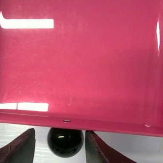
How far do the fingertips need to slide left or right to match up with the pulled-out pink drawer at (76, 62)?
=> right 1.5 cm
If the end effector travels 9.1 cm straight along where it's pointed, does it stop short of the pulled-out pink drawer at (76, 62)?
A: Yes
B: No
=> B
